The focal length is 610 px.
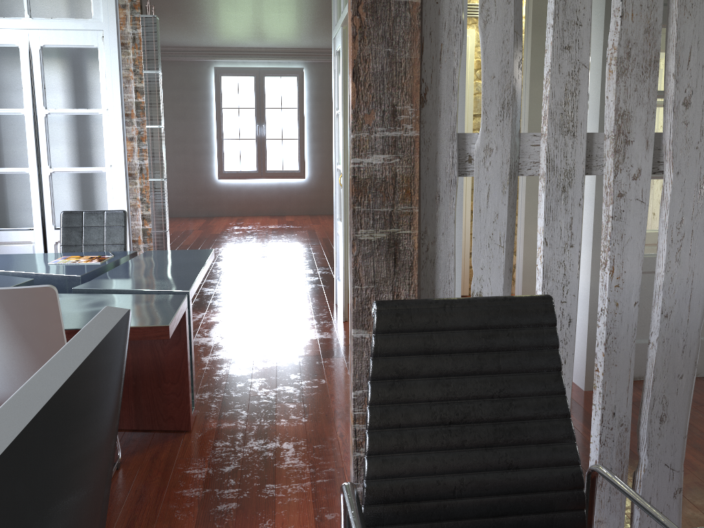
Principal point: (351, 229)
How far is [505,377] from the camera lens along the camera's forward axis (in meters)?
1.37

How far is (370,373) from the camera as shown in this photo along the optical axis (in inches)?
52.6

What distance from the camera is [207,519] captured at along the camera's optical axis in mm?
2238

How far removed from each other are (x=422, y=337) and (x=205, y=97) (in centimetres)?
1028

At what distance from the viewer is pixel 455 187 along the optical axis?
1655mm

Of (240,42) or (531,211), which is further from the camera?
(240,42)

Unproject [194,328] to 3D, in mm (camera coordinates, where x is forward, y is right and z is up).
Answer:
(4510, -1164, -733)

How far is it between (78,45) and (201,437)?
10.2ft

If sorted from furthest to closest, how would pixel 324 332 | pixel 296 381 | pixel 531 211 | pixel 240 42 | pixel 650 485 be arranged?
pixel 240 42, pixel 324 332, pixel 531 211, pixel 296 381, pixel 650 485

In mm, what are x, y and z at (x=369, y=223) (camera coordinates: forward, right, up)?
(1600, 46, 18)

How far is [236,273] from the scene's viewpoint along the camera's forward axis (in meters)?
6.40

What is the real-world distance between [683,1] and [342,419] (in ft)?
7.54

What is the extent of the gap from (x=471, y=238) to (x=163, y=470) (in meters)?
3.46

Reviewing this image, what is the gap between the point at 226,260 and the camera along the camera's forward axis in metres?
7.06

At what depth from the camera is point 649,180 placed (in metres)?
1.72

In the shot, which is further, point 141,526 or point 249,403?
point 249,403

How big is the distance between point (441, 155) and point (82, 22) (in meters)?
3.77

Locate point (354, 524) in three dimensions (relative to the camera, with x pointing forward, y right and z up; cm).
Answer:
(112, 0, -54)

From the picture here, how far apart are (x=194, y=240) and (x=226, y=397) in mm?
5511

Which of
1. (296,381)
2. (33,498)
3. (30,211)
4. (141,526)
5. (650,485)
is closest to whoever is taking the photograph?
(33,498)

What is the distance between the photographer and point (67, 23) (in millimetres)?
4400

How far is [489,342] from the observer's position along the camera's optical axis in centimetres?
136

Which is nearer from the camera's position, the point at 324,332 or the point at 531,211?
the point at 531,211
